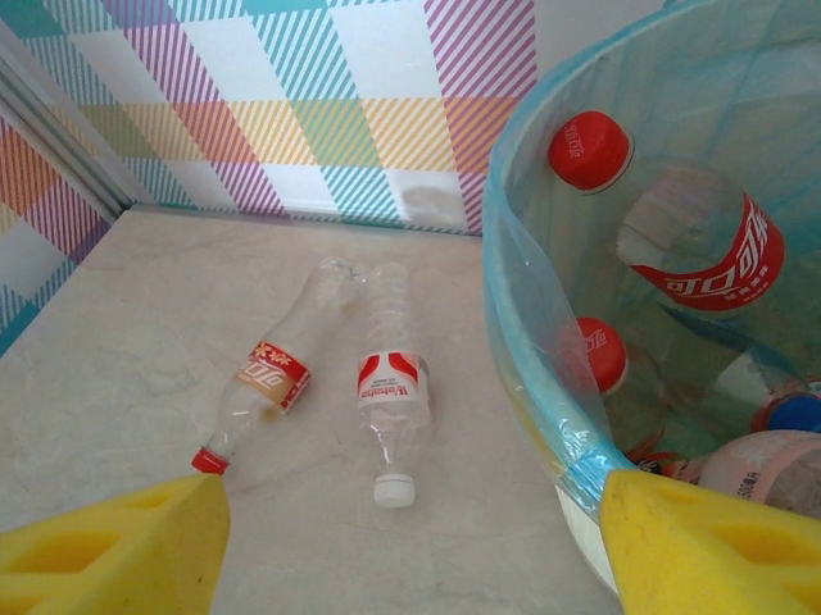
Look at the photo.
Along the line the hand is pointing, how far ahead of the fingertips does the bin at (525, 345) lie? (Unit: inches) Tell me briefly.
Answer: Approximately 2.3 inches.
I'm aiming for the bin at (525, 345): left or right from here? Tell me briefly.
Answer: Right!
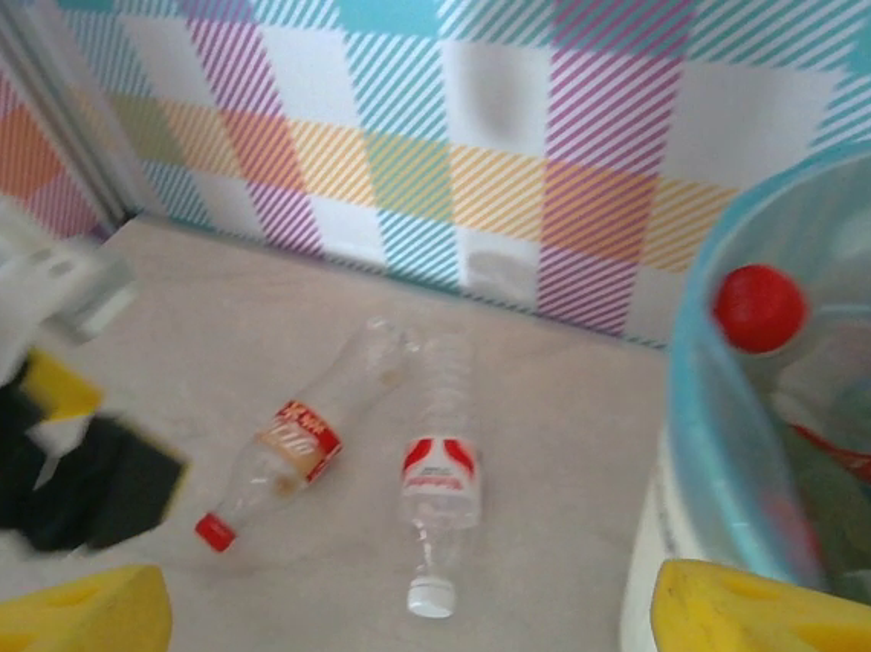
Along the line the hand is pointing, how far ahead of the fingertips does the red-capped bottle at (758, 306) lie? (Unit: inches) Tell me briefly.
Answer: Approximately 5.3 inches.
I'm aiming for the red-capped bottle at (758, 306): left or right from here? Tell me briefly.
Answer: Right!
